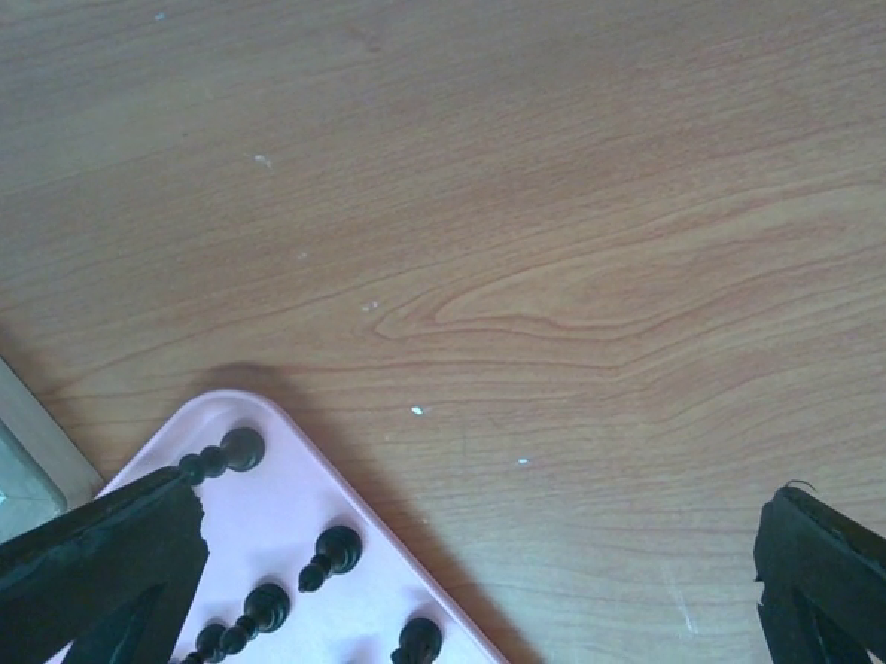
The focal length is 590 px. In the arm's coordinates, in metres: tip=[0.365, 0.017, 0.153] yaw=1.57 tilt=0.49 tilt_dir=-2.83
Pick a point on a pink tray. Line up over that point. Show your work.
Pink tray: at (270, 511)
Going straight down, the gripper lands at: (542, 395)
Offset right in the picture ~ -0.117 m
Offset up in the picture ~ -0.054 m
Picture right, in the arm's axes = (cos(yaw), sin(yaw)) = (cos(1.57), sin(1.57)) = (0.001, 1.000)
Picture up, in the arm's axes = (-sin(yaw), cos(yaw)) = (-1.000, 0.001)
Move = offset right * picture right + offset up * picture up = -0.117 * (0.001, 1.000) + (-0.054) * (-1.000, 0.001) = (0.054, -0.117) m
New position = tip + move = (0.365, 0.017) + (0.054, -0.117) = (0.419, -0.100) m
Length of the move = sqrt(0.054**2 + (-0.117)**2) = 0.129 m
Lined up to begin with (within 0.02 m)? 0.129 >= 0.02, so no
